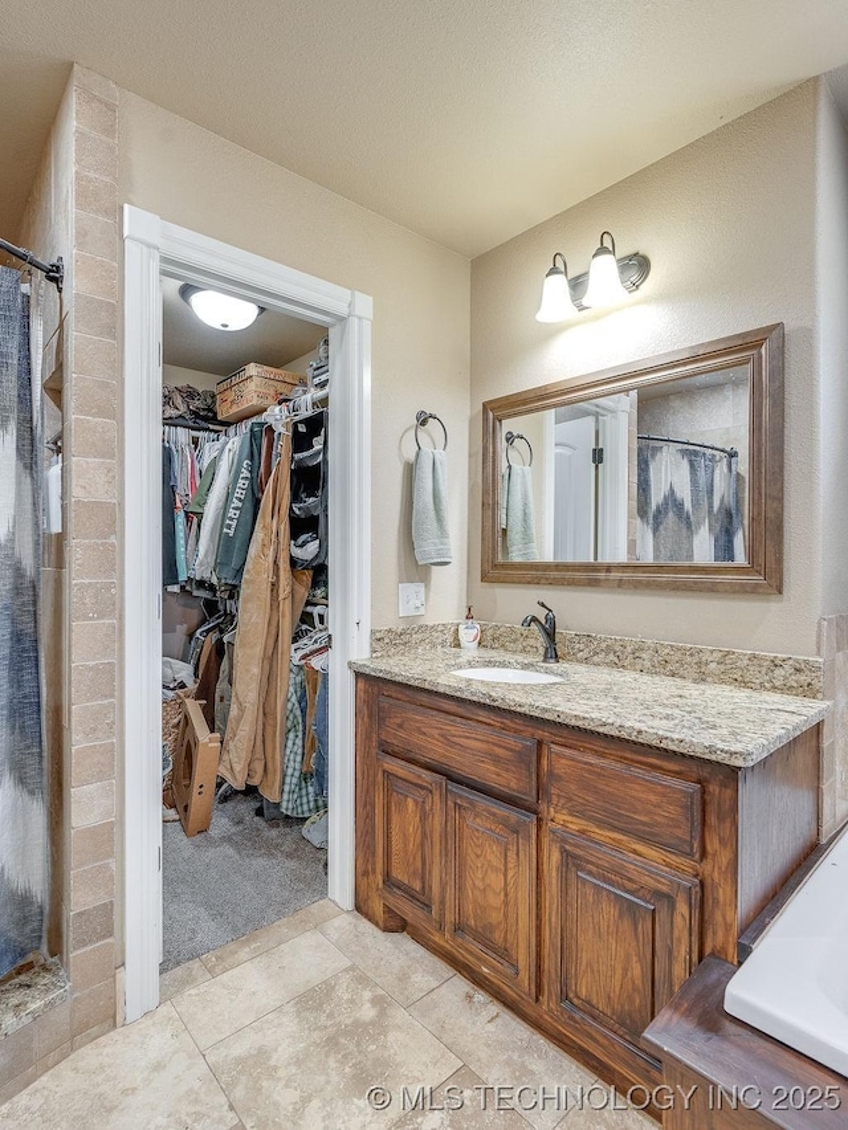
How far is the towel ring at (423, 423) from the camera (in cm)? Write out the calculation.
Edges: (418, 411), (445, 450)
Physical size ≈ 18.4 cm
Size in the image = √((445 - 418)² + (450 - 411)²) = 47 px
Focal length ≈ 600 px
Distance = focal length · physical size / size in the image = 600 · 18.4 / 47 = 234.9 cm
